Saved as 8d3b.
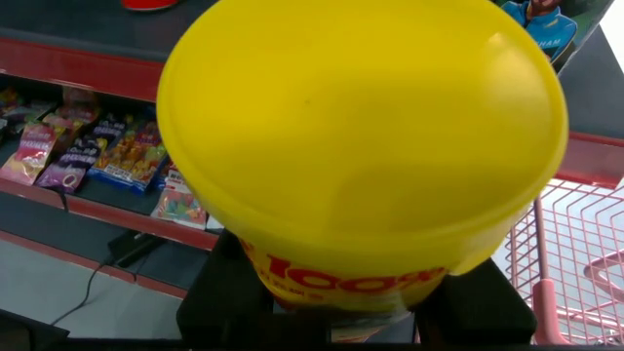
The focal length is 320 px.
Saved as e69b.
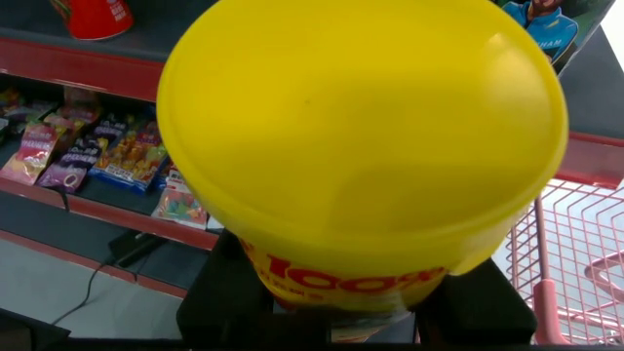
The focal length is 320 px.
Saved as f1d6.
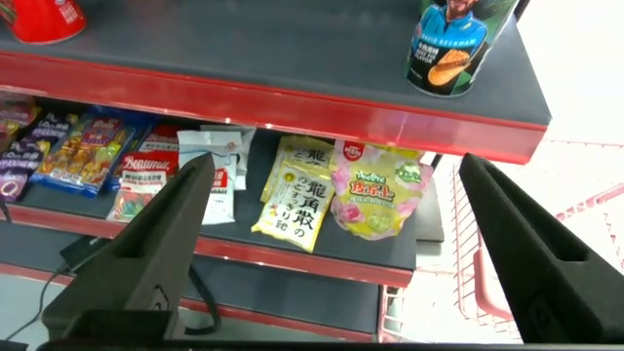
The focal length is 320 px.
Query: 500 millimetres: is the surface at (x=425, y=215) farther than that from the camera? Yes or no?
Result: Yes.
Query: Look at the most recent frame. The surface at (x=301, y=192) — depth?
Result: 681 millimetres.
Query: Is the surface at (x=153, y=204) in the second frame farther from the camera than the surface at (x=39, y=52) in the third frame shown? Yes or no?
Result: Yes.
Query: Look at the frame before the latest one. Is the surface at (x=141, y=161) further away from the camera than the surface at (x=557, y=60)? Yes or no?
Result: Yes.
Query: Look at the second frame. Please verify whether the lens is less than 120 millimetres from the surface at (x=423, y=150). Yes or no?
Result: Yes.
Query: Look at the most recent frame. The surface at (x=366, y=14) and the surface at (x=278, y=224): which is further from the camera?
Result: The surface at (x=278, y=224).
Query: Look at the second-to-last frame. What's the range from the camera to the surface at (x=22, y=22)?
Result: 369 millimetres.
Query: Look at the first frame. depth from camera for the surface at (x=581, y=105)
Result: 250 millimetres.
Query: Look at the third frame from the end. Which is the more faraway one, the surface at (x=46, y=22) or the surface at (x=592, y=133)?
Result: The surface at (x=46, y=22).
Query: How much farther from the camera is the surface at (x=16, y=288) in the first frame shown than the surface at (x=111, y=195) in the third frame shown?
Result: 440 millimetres.
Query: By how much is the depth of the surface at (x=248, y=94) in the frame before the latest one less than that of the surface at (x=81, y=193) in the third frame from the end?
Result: 674 millimetres.
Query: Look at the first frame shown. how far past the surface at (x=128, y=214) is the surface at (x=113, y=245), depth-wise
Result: 358 millimetres.
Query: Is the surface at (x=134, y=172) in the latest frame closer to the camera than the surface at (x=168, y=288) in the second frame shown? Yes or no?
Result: Yes.
